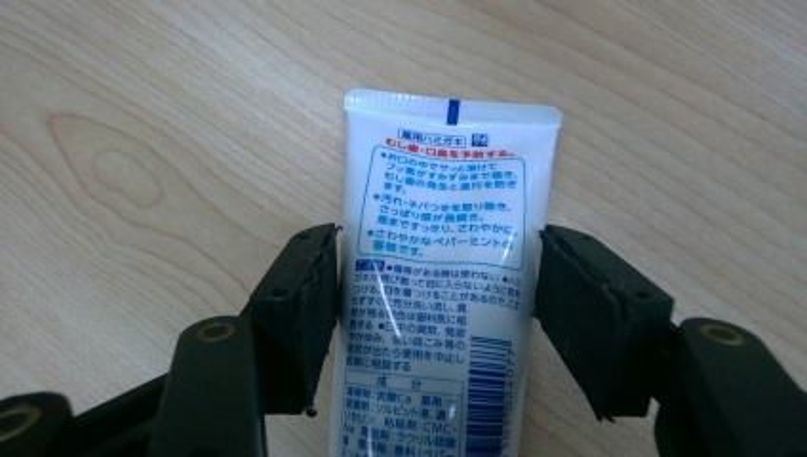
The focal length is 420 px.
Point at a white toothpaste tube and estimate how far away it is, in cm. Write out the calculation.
Location: (440, 191)
Endpoints: (344, 272), (538, 280)
Apparent size = sqrt((538 - 344)^2 + (280 - 272)^2) = 194 px
True size: about 4.2 cm
Distance from the camera = focal length * true size / apparent size = 420 * 4.2 / 194 = 9.1 cm
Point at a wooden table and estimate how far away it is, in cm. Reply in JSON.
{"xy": [141, 115], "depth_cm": 12.8}
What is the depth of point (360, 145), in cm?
9.7
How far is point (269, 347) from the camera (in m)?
0.07
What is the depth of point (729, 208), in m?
0.12
